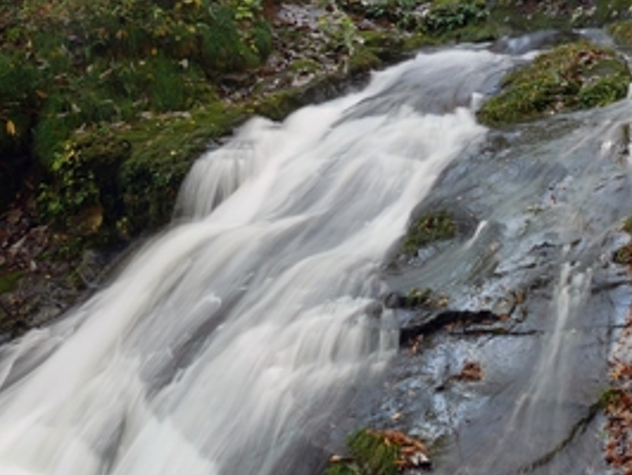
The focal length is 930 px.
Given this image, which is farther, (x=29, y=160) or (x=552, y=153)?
(x=29, y=160)

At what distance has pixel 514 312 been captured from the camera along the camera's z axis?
668 cm

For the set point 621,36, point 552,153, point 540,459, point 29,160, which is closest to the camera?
point 540,459

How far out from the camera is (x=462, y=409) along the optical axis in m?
6.17

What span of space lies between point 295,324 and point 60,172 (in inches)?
155

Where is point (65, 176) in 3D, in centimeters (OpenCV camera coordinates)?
(-275, -65, 993)

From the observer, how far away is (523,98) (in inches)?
385

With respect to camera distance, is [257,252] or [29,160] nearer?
[257,252]

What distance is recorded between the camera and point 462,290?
6976mm

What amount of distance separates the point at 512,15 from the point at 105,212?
812 centimetres

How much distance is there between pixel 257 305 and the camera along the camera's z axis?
787 centimetres

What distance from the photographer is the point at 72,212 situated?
9.91 m

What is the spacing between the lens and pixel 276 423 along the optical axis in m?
6.67

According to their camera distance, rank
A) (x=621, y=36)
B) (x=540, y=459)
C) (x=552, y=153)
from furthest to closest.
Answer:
(x=621, y=36) > (x=552, y=153) > (x=540, y=459)

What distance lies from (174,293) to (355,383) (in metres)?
2.50

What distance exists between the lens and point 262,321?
300 inches

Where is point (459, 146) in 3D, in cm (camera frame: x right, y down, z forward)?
(136, -91, 924)

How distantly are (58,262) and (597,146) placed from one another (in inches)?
211

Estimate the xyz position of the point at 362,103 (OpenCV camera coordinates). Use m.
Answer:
(0.54, -1.62, 11.17)

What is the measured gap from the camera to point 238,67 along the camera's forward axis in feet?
39.2

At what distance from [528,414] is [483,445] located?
34cm

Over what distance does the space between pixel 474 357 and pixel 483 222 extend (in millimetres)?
1540
